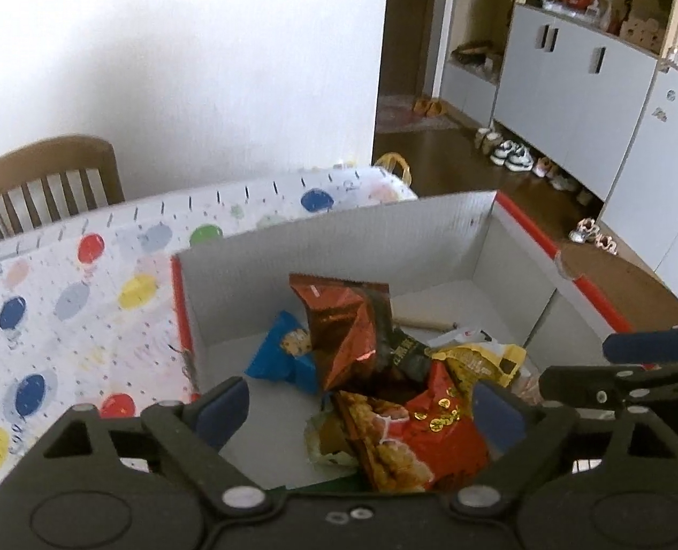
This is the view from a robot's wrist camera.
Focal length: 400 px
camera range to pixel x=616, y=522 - 42 millimetres.
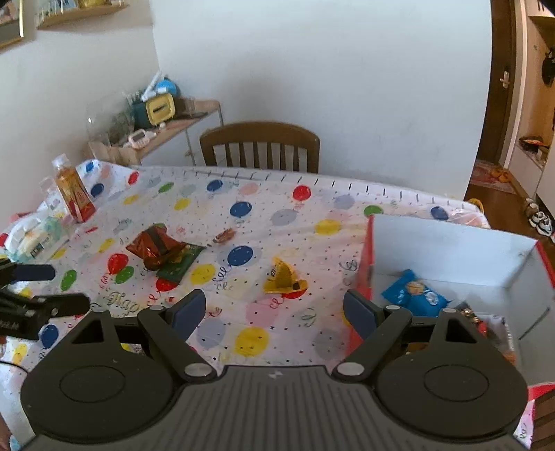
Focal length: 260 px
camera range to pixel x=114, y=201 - 587 millimetres.
